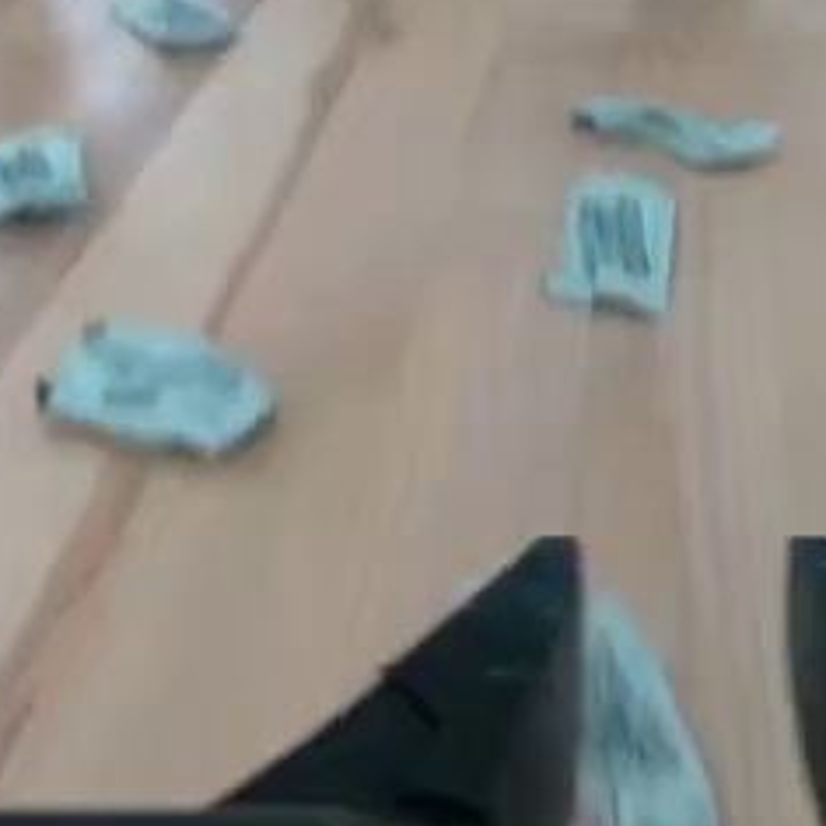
How long does the small pale green-white paper sachet at (148, 383) measure from end to end? Report lengths in inches. Format: JSON
Answer:
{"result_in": 2.0}
